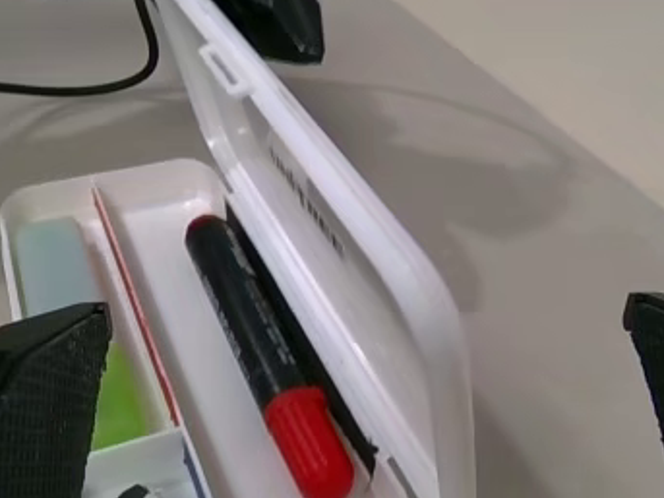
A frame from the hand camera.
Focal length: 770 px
From the camera, how far is the spot at pixel <134, 365>?
25.6 cm
Along the viewing direction, how far away is the spot at pixel <99, 250>?
30.5 cm
distance camera the spot at pixel <184, 409>
24.6 cm
The spot at pixel <500, 237> and the spot at pixel <262, 266>: which of them is farther from the lens?
the spot at pixel <500, 237>
how about the spot at pixel <239, 467>, is it farther than 40 cm from the camera
no
the depth at the spot at pixel <308, 359>?
23.9 cm
If you measured straight from the spot at pixel <500, 237> to the spot at pixel <262, 266> with a ruler, what would you get?
11.1 cm
